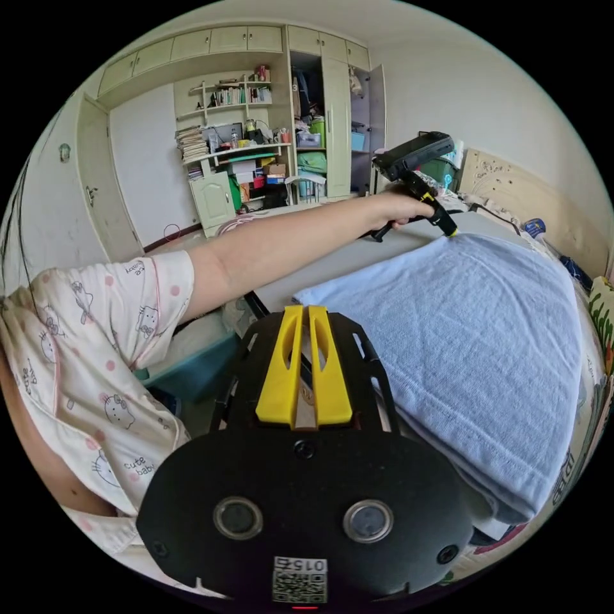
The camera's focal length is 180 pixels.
**Find the depth of point x=457, y=355. No need to be exact.**
About 5 inches.

**Of point x=222, y=167 and point x=264, y=183, is the latter farther from the camera?**
Yes.

**Does the camera see point x=398, y=261 at a greater distance than point x=462, y=318?**
Yes.

**what is distance of point x=307, y=253 to the camera
No need to be exact.**
Roughly 9 inches.

**what is distance between point x=457, y=355 and point x=262, y=256
No need to be exact.**
Roughly 9 inches in a straight line.

**please estimate depth for point x=262, y=256
No need to be exact.**
The camera is 8 inches from point x=262, y=256.

